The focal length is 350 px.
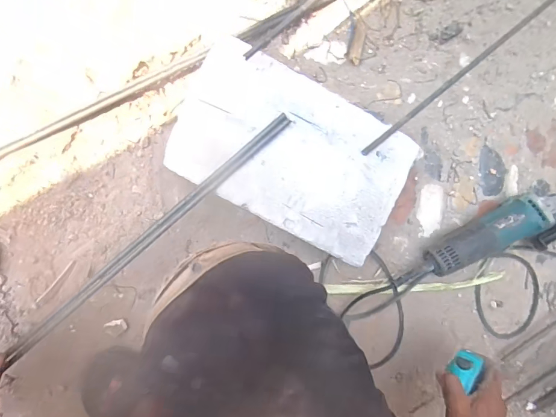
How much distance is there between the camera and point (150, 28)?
0.52m

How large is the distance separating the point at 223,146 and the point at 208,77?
91 mm

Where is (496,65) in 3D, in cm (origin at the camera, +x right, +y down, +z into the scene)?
(38.5, -25.3, 62.5)

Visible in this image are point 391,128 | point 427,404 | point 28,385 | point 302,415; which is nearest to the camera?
point 302,415

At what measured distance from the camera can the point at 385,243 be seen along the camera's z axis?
0.60 metres

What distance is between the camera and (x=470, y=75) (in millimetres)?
616

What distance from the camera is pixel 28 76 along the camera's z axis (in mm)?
487

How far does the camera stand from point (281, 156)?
0.48 metres

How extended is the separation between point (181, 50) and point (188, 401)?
0.49m

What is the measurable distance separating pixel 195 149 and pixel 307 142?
15.2cm

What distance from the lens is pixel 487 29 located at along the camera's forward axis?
624 mm

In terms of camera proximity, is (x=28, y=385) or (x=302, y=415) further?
(x=28, y=385)

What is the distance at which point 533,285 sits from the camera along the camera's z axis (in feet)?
2.05

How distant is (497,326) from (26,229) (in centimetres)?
78.2

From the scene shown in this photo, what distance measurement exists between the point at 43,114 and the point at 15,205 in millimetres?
137

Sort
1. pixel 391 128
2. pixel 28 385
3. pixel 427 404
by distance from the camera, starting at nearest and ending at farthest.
1. pixel 391 128
2. pixel 28 385
3. pixel 427 404

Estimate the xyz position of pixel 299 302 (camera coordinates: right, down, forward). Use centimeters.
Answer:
(1.3, 5.9, 22.1)

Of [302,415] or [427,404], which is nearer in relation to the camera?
[302,415]

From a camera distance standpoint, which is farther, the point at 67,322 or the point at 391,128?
the point at 67,322

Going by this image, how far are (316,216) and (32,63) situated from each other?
1.453ft

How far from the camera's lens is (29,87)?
0.49 metres

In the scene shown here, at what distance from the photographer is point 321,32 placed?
594 millimetres

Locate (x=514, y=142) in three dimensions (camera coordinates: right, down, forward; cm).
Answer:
(41.9, -11.7, 62.6)
